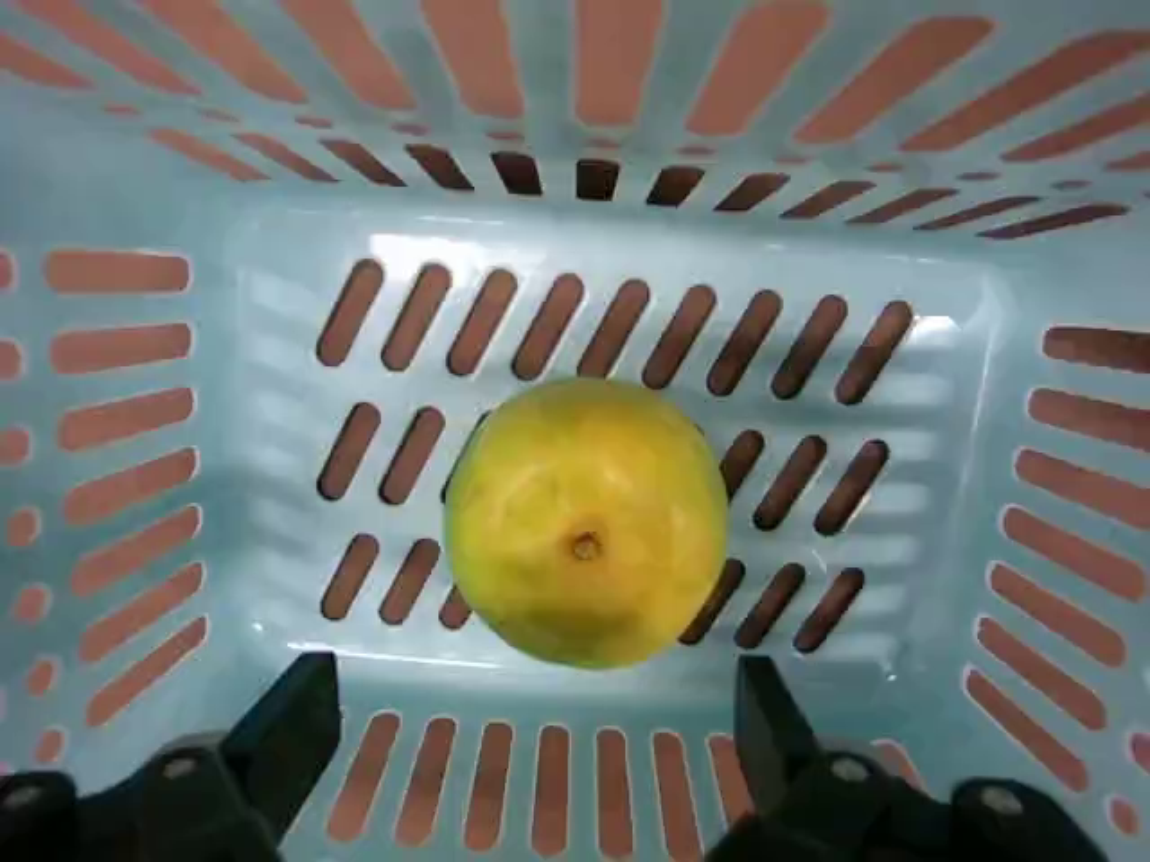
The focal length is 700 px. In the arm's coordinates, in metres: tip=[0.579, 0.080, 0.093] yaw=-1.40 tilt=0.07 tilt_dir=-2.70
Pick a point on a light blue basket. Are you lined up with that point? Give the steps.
Light blue basket: pixel (989, 650)
Spot straight below the gripper: (545, 619)
Gap right in the picture ≈ 0.143 m
Gap up in the picture ≈ -0.034 m
Picture right, in the arm's axes = (cos(yaw), sin(yaw)) = (cos(-1.40), sin(-1.40)) = (0.170, -0.985)
Picture up, in the arm's axes = (-sin(yaw), cos(yaw)) = (0.985, 0.170)
Move = gap right × picture right + gap up × picture up = 0.143 × (0.170, -0.985) + (-0.034) × (0.985, 0.170) = (-0.009, -0.147) m
Target = tip + move = (0.579, 0.080) + (-0.009, -0.147) = (0.570, -0.067) m
Distance to move = √((-0.009)² + (-0.147)²) = 0.147 m
Lined up (within 0.02 m)? 0.147 ≥ 0.02, so no
